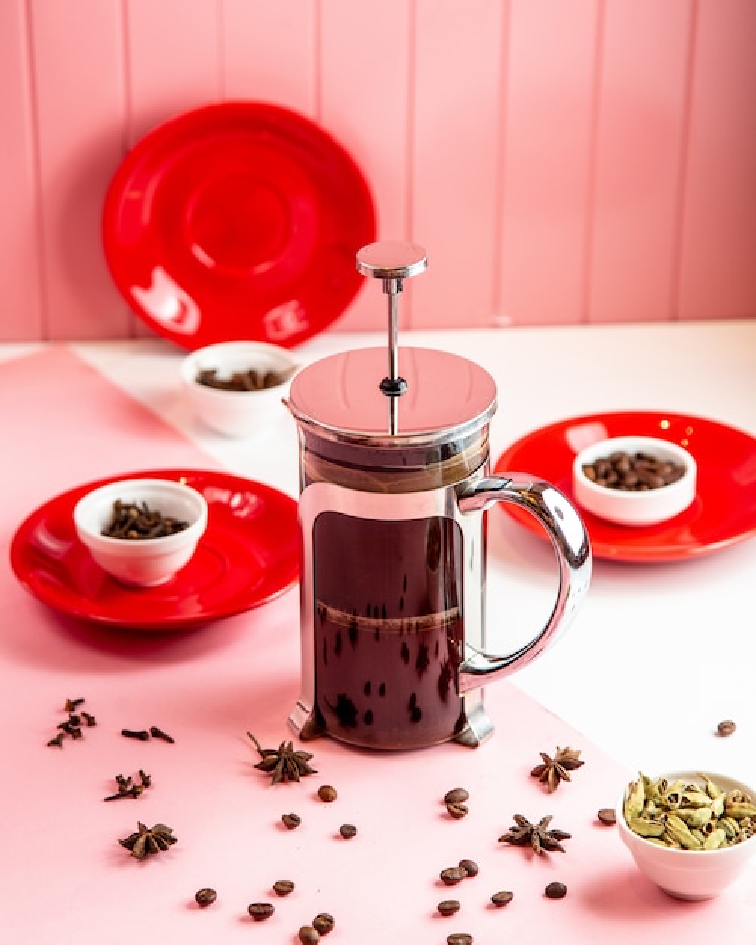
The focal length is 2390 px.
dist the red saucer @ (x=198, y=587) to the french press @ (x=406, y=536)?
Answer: From the red saucer @ (x=198, y=587) to the french press @ (x=406, y=536) it is 0.19 m.
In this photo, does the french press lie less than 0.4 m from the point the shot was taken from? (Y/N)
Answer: N
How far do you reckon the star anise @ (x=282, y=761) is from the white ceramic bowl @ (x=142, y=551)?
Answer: The actual distance between the star anise @ (x=282, y=761) and the white ceramic bowl @ (x=142, y=551) is close to 0.14 m.
